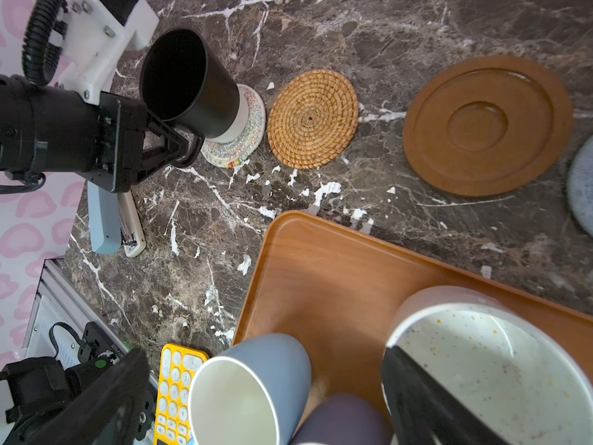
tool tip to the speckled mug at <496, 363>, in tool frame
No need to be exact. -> 18 cm to the right, 9 cm down and 7 cm forward to reach the speckled mug at <496, 363>.
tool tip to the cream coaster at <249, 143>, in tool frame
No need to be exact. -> 2 cm to the left, 2 cm up and 27 cm forward to reach the cream coaster at <249, 143>.
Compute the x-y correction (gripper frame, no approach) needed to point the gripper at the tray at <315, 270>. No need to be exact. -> In the tool frame, pointing the fingers straight at the tray at <315, 270> calls for a shift of 6 cm to the right and 9 cm down.
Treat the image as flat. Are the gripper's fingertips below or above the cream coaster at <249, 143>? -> In the image, the gripper's fingertips are below the cream coaster at <249, 143>.
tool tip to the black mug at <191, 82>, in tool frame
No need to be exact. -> 9 cm to the left, 8 cm up and 29 cm forward to reach the black mug at <191, 82>.
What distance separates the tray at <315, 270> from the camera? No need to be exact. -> Looks like 28 cm.
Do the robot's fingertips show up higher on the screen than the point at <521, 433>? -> Yes.
